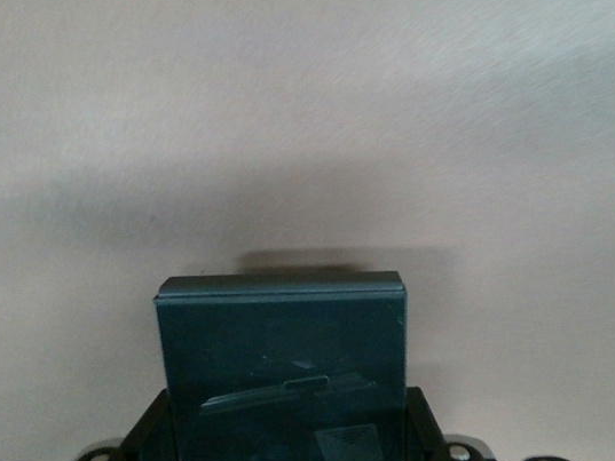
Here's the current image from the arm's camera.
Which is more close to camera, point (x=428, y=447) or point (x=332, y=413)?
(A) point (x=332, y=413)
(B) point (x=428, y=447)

B

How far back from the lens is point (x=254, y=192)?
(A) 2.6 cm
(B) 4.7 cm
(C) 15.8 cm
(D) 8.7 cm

C

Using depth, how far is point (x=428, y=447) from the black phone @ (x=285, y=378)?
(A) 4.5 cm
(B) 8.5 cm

A

